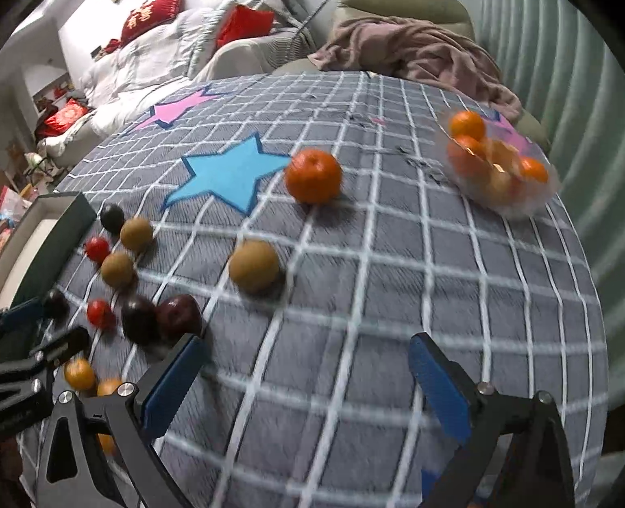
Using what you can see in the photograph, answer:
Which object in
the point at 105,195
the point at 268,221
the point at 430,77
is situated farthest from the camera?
the point at 430,77

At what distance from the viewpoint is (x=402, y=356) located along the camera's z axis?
0.357ft

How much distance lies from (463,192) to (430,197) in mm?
36

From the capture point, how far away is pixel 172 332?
0.103 meters

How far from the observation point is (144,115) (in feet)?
1.263

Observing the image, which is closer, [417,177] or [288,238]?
[288,238]

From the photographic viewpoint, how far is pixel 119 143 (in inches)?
12.41

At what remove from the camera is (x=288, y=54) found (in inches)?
32.42

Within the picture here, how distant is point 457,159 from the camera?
16.1cm

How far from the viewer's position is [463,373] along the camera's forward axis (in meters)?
0.070

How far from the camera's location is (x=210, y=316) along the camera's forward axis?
0.126 metres

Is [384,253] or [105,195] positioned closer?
[384,253]

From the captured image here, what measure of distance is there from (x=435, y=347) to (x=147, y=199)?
243mm

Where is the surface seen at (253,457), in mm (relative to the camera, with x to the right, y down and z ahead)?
(-26, 90, 82)

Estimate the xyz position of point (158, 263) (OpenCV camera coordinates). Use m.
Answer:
(-0.106, 0.006, 0.149)

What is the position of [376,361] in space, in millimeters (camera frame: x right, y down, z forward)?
(31, 51, 108)

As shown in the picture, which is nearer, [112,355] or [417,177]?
[112,355]

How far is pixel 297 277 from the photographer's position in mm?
138

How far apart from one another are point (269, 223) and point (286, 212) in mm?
14

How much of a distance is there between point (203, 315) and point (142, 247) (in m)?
0.078

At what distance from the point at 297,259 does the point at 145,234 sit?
0.112 meters

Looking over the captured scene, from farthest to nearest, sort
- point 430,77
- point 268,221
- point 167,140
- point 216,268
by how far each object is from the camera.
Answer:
point 430,77 > point 167,140 > point 268,221 > point 216,268

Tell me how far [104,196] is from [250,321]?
25.3 cm
